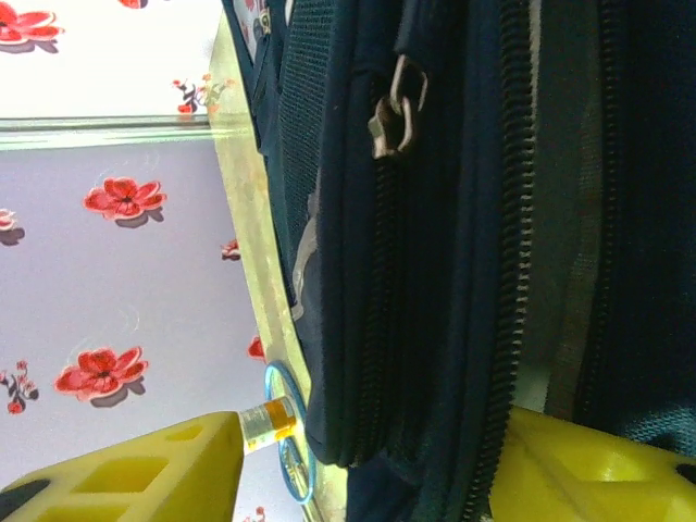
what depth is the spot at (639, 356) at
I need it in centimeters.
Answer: 9.3 cm
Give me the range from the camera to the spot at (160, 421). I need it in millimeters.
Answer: 665 mm
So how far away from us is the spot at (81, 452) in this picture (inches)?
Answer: 23.3 in
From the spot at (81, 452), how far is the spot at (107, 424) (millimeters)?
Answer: 46 mm
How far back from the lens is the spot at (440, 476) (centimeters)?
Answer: 7.3 cm
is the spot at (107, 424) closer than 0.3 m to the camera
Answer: Nope
